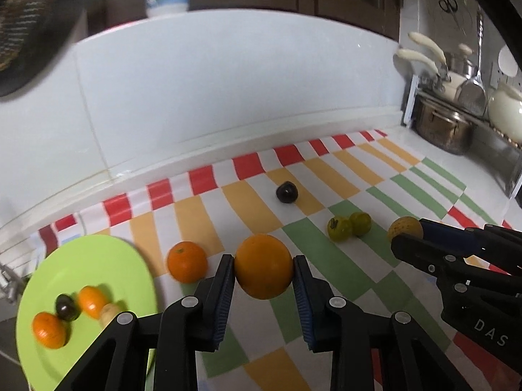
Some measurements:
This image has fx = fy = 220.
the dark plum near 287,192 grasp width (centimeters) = 2.8
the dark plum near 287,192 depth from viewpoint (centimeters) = 27.4
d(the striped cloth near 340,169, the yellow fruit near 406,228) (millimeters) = 220
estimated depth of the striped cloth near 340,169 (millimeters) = 343
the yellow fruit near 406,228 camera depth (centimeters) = 13.8
